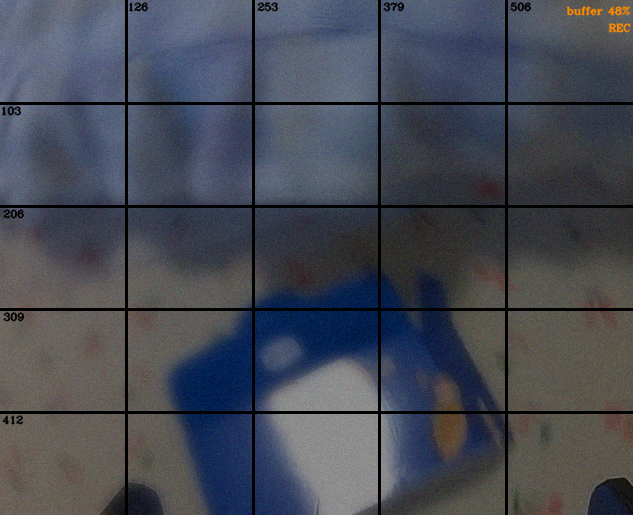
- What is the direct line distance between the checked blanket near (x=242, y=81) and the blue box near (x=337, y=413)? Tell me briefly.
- About 4.8 inches apart.
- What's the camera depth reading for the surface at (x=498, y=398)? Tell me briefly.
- 6.9 inches, roughly.
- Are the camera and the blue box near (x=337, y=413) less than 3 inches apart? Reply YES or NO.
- NO
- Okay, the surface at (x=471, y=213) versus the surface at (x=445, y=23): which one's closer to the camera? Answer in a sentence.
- The surface at (x=445, y=23) is nearer.
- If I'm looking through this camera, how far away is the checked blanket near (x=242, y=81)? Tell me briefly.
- Depth: 6.8 inches.
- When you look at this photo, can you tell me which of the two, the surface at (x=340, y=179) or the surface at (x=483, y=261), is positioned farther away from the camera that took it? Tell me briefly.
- The surface at (x=483, y=261).
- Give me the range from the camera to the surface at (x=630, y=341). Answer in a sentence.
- The camera is 6.8 inches from the surface at (x=630, y=341).
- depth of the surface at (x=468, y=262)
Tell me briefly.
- About 8.2 inches.
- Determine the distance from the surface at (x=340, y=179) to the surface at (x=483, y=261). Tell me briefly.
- Straight line: 3.1 inches.
